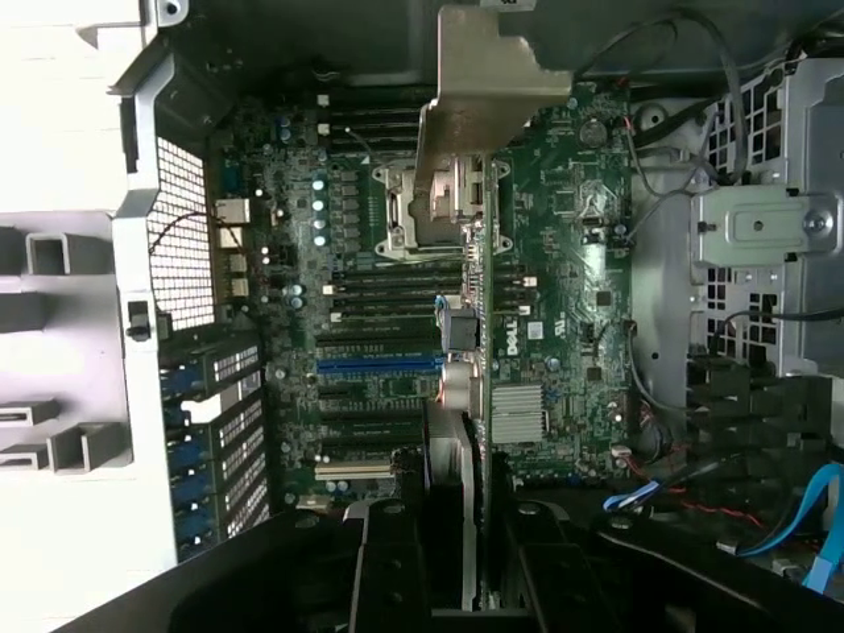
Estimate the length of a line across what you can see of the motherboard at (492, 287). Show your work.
Physical size: about 29.4 cm
Edge pixels: (242, 308), (629, 277)
Size in the image = sqrt((629 - 242)^2 + (308 - 277)^2) = 388 px
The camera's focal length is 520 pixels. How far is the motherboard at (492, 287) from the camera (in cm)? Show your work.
Depth = focal length * physical size / size in the image = 520 * 29.4 / 388 = 39.4 cm
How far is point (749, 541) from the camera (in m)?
0.34
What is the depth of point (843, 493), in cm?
27.0
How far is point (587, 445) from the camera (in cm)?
40.6
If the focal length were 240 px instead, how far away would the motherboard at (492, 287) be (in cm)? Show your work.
Depth = focal length * physical size / size in the image = 240 * 29.4 / 388 = 18.2 cm
